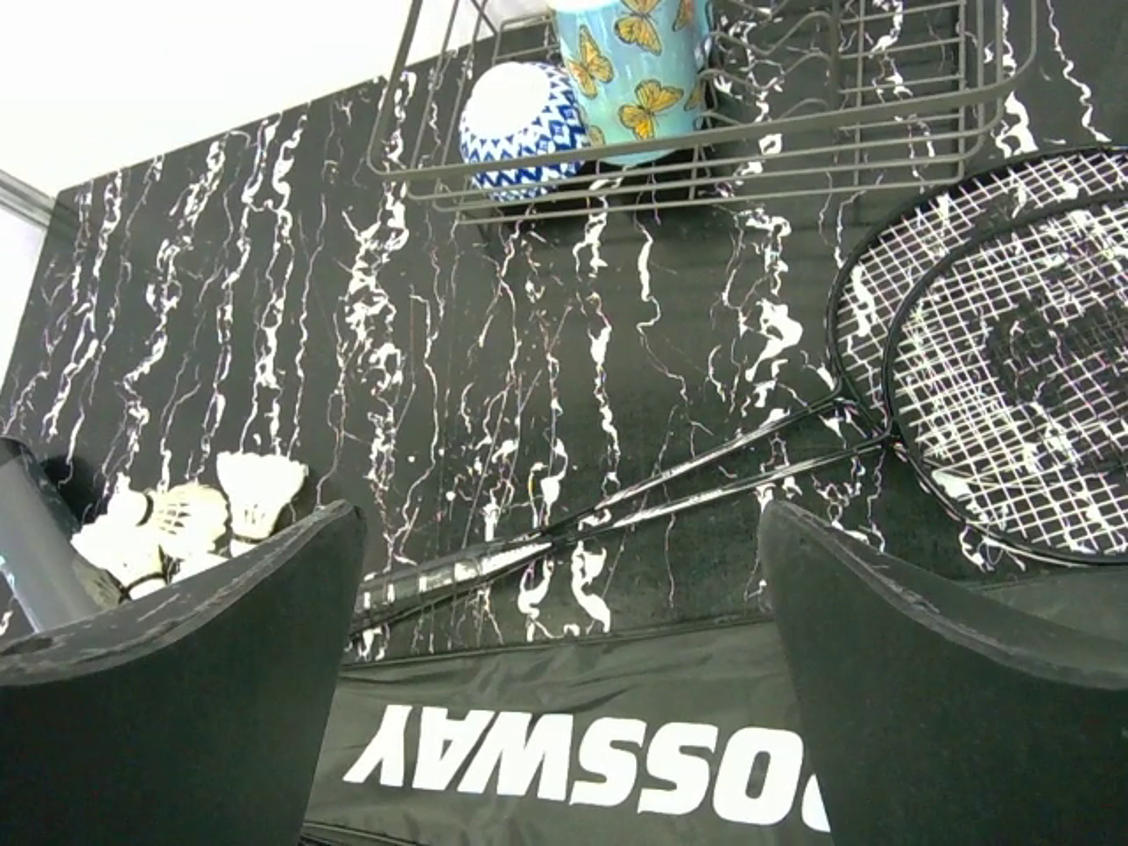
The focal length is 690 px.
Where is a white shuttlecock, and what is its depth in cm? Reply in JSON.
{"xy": [185, 515], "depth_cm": 56.2}
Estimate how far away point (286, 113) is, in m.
0.731
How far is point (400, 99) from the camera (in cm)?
66.8
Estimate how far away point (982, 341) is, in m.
0.393
